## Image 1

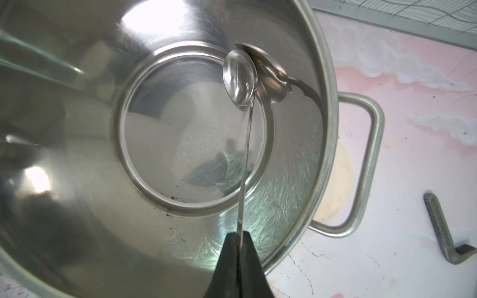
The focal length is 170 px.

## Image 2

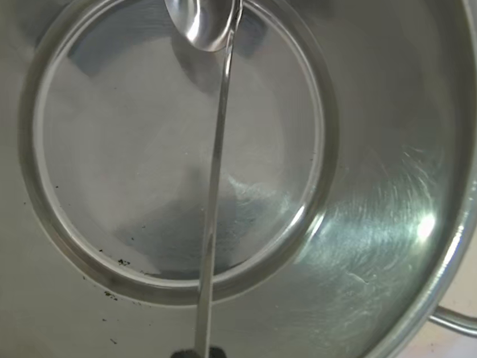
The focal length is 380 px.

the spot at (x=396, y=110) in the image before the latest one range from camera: 0.296 m
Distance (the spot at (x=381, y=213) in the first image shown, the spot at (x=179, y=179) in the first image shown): 0.359 m
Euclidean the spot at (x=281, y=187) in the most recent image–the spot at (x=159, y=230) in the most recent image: 0.106 m
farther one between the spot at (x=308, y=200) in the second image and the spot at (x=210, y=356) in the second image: the spot at (x=308, y=200) in the second image
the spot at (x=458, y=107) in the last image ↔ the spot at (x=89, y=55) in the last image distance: 0.262 m
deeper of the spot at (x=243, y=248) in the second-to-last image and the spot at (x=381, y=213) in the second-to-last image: the spot at (x=381, y=213) in the second-to-last image
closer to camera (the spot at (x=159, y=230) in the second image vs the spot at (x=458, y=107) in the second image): the spot at (x=458, y=107) in the second image
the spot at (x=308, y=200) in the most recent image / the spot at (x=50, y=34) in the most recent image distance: 0.243 m
